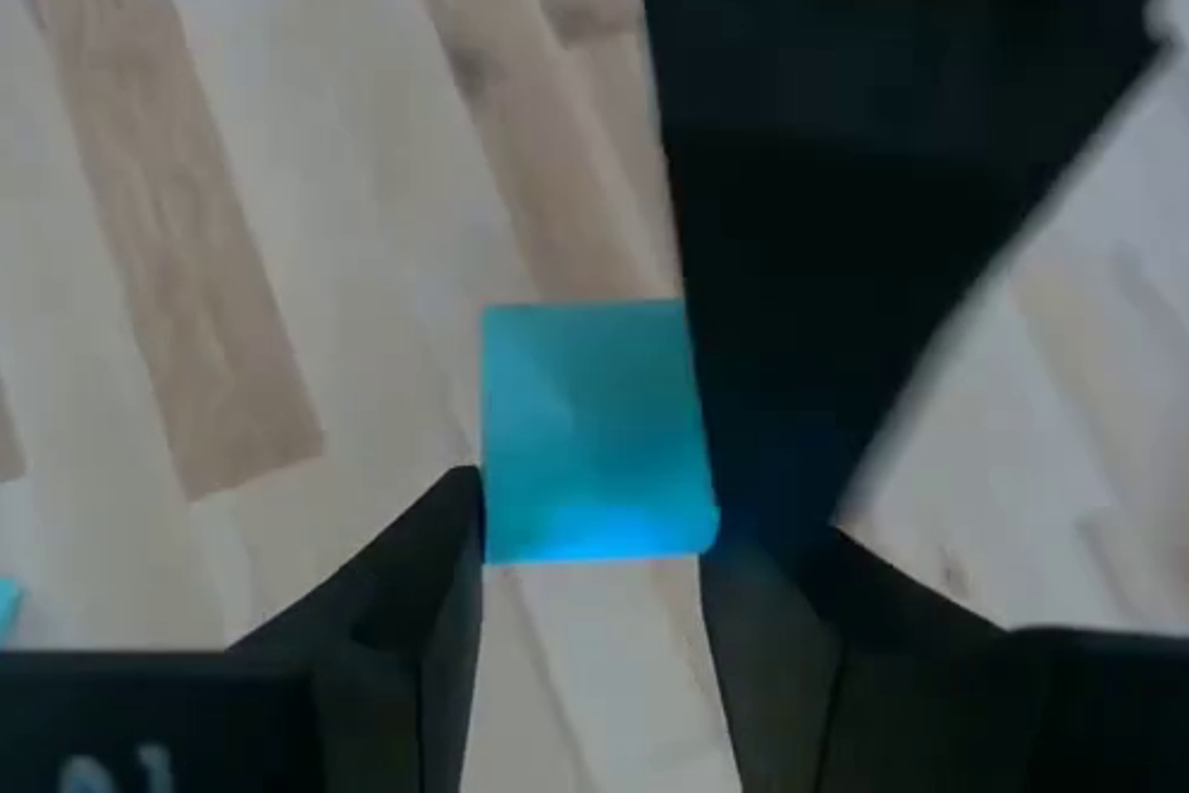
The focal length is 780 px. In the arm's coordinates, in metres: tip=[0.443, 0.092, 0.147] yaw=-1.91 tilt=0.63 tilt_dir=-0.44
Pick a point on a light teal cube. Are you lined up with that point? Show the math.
Light teal cube: pixel (595, 431)
Going straight down, the gripper lands at: (576, 498)
Gap right in the picture ~ 0.000 m
Gap up in the picture ~ 0.008 m
Picture right, in the arm's axes = (cos(yaw), sin(yaw)) = (cos(-1.91), sin(-1.91)) = (-0.333, -0.943)
Picture up, in the arm's axes = (-sin(yaw), cos(yaw)) = (0.943, -0.333)
Move = gap right * picture right + gap up * picture up = 0.000 * (-0.333, -0.943) + 0.008 * (0.943, -0.333) = (0.008, -0.003) m
New position = tip + move = (0.443, 0.092) + (0.008, -0.003) = (0.451, 0.089) m
Length of the move = sqrt(0.008**2 + (-0.003)**2) = 0.009 m
Lined up (within 0.02 m)? 0.009 < 0.02, so yes
